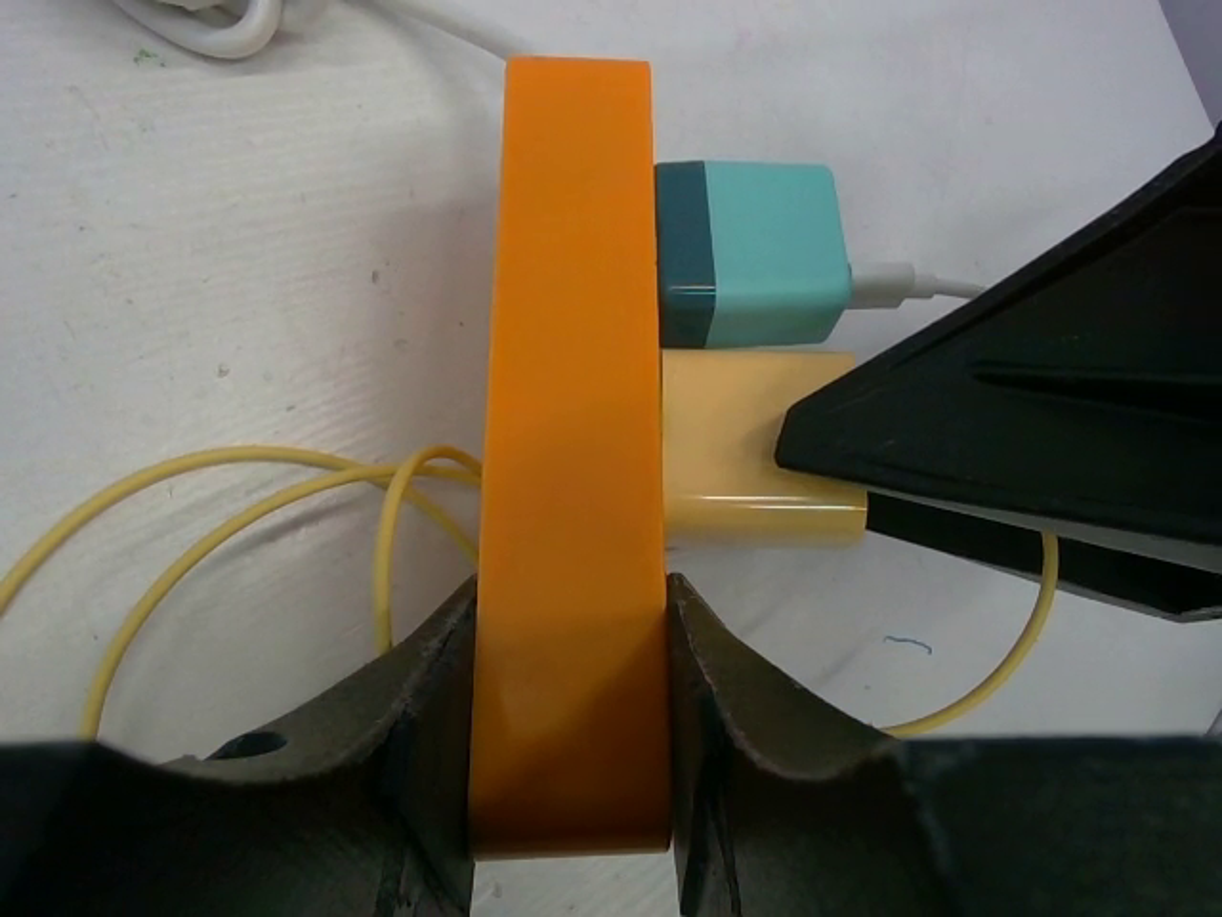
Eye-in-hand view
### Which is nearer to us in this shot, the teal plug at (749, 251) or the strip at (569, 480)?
The strip, I think.

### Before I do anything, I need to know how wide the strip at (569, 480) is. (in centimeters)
That'd be about 3.0 cm.

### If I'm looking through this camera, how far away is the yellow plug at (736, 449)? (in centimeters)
Its depth is about 15.1 cm.

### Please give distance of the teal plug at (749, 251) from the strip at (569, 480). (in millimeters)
The distance is about 77 mm.

